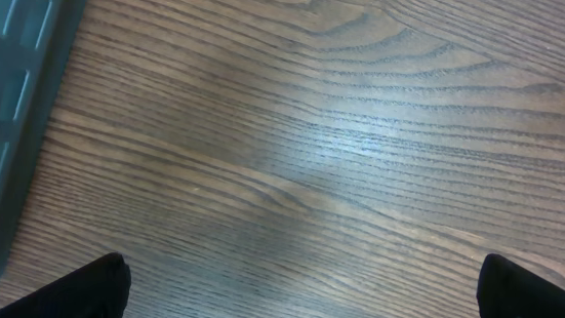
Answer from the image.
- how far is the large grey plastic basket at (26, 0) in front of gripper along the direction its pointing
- 8.9 centimeters.
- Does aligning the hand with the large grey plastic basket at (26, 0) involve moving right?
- No.
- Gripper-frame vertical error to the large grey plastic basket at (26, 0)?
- Up 6.9 centimeters.
